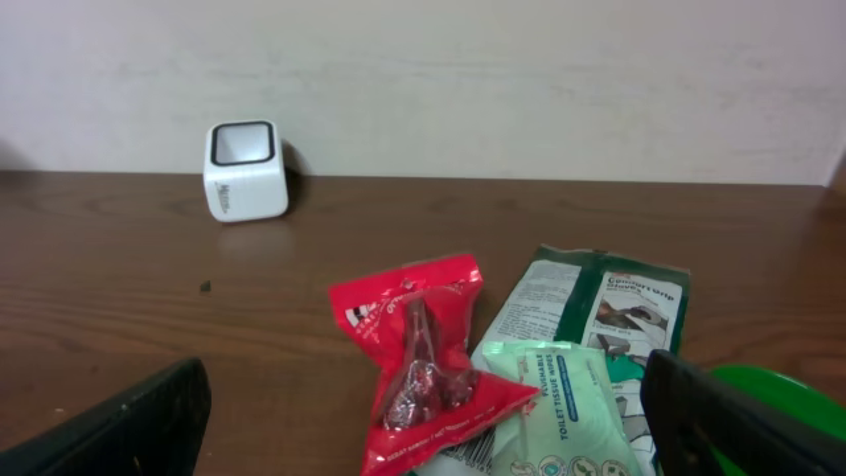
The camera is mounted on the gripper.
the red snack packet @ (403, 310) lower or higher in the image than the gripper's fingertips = Higher.
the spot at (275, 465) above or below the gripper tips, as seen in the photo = Below.
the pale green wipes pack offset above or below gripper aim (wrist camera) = Down: 11.8 centimetres.
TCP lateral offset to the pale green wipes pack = Right: 7.3 centimetres.
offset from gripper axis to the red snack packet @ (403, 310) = Left: 1.1 centimetres, down: 8.3 centimetres.
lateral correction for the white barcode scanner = Left.
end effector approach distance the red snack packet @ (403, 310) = 15.5 centimetres.
